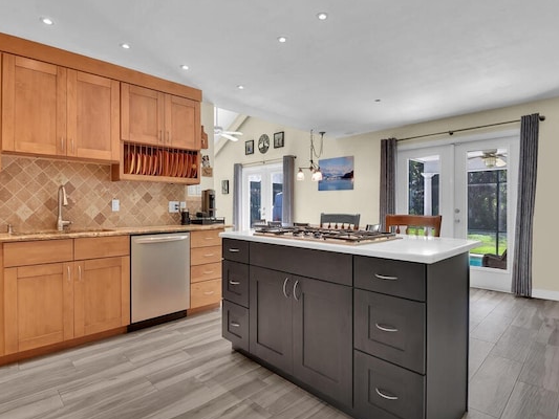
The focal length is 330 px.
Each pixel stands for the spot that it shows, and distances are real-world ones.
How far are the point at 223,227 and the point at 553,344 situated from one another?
3.20 metres

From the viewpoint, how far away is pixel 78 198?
10.6 ft

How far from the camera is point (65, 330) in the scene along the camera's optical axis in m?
2.62

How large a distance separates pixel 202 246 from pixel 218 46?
1.96 metres

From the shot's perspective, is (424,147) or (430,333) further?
(424,147)

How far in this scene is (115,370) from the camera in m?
2.32

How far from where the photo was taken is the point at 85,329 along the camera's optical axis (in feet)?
8.93

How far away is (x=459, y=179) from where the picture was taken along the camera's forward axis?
4.81 metres

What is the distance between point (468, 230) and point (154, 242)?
4.31 m

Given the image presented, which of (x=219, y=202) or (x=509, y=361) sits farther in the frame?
(x=219, y=202)

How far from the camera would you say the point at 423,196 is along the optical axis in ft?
17.2

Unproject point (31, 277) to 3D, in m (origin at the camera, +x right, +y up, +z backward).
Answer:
(-1.85, -0.50, -2.47)

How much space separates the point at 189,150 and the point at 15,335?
227 centimetres

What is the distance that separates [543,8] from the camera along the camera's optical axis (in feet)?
7.27

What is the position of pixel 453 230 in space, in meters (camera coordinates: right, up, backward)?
(2.64, -0.33, -4.89)

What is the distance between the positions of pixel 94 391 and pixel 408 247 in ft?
6.83

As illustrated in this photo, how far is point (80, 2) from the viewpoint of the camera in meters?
2.27

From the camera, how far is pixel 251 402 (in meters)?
1.91

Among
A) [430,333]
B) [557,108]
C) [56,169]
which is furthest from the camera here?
[557,108]

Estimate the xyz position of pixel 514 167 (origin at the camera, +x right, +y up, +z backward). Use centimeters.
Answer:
(321, 58, -438)

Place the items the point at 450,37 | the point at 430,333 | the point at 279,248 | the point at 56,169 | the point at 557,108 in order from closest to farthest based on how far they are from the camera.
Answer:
1. the point at 430,333
2. the point at 279,248
3. the point at 450,37
4. the point at 56,169
5. the point at 557,108

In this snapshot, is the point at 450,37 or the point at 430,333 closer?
the point at 430,333

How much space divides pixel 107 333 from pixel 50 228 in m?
1.11
